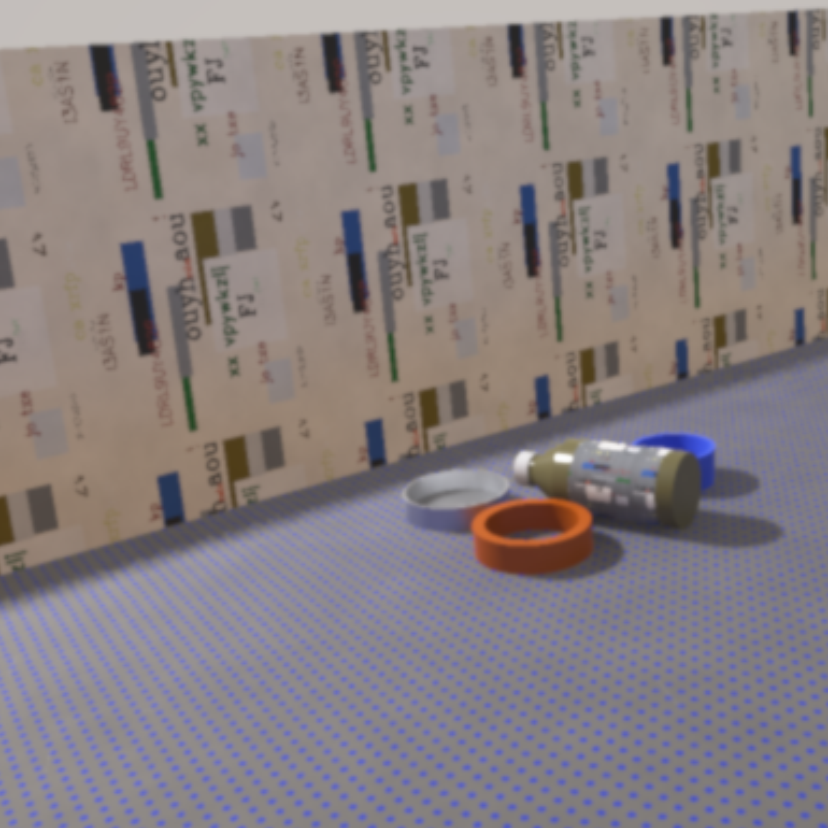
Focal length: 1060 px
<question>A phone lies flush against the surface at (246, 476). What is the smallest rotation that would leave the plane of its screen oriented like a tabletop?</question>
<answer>90°.</answer>
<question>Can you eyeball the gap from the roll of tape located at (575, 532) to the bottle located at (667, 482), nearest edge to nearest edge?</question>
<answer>0.7 centimeters.</answer>
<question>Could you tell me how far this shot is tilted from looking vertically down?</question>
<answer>74°.</answer>
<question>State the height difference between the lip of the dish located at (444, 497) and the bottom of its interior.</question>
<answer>1.8 centimeters.</answer>
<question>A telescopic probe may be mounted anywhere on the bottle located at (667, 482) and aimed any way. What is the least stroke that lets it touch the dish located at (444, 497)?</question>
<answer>0.7 centimeters.</answer>
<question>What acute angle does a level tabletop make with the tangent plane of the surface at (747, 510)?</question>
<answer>0°.</answer>
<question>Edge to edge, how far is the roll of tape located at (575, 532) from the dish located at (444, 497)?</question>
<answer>1.9 centimeters.</answer>
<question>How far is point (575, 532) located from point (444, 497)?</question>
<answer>18.6 centimeters.</answer>
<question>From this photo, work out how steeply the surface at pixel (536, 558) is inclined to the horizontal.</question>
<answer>90°.</answer>
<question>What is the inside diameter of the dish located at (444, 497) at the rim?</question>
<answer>9.0 centimeters.</answer>
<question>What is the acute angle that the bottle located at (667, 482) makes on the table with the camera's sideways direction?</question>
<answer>36°.</answer>
